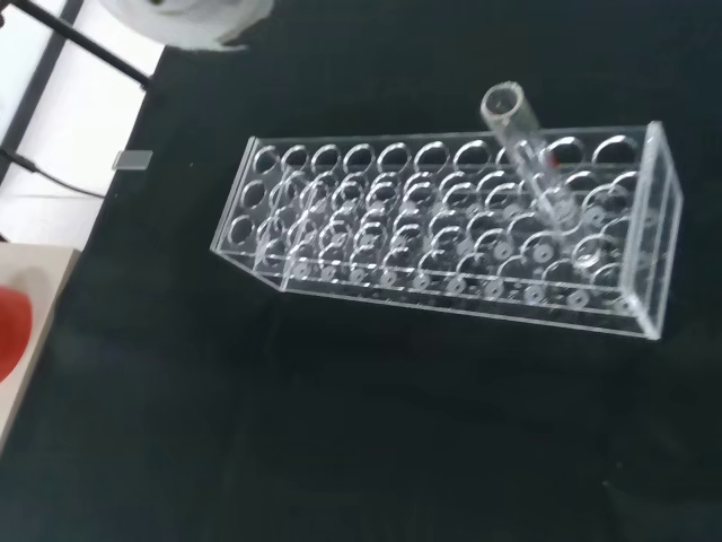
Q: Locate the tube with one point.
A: (525, 142)
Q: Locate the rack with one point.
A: (452, 232)
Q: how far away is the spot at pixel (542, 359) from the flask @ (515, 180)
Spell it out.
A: No flask in view
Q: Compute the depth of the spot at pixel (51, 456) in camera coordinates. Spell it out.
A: Fifty-three centimetres
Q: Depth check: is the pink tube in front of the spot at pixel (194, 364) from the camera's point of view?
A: Not in this picture
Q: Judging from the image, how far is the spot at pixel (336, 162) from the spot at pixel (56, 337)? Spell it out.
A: Thirty-two centimetres
